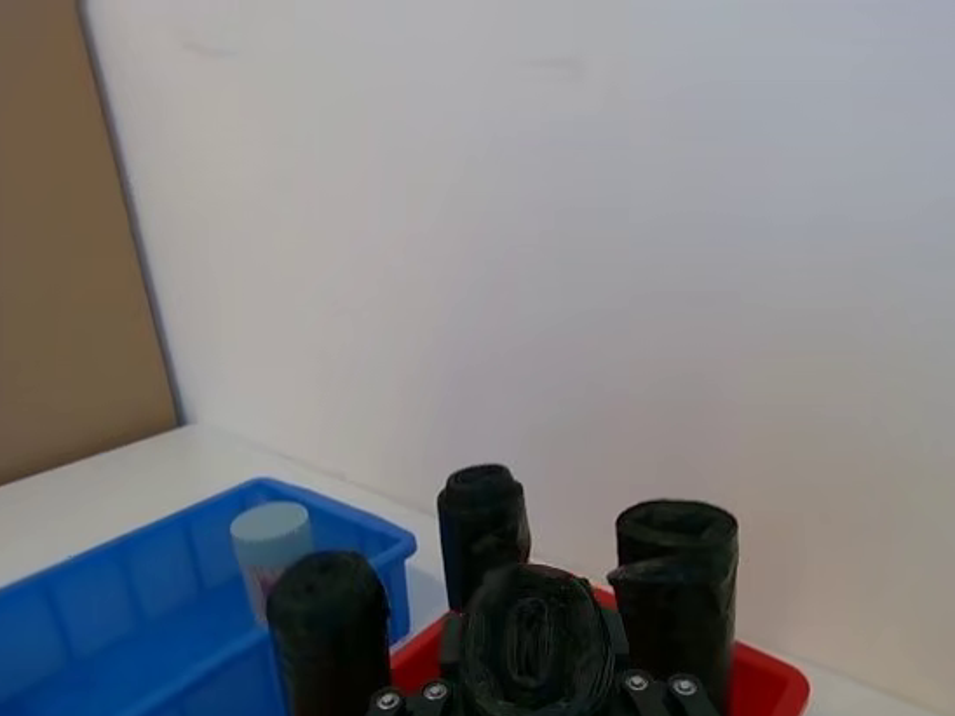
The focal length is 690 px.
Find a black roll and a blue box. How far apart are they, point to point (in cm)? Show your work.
Black roll: pixel (326, 608), depth ≈ 22.9 cm
Blue box: pixel (121, 675), depth ≈ 43.7 cm
Offset in the image plane ≈ 21.5 cm
Depth offset = 43.7 - 22.9 = 20.8 cm
Distance = sqrt(offset in the image plane^2 + depth offset^2) = sqrt(21.5^2 + 20.8^2) = 29.9 cm
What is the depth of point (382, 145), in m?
0.508
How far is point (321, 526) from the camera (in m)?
0.488
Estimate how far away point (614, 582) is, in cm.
26.5
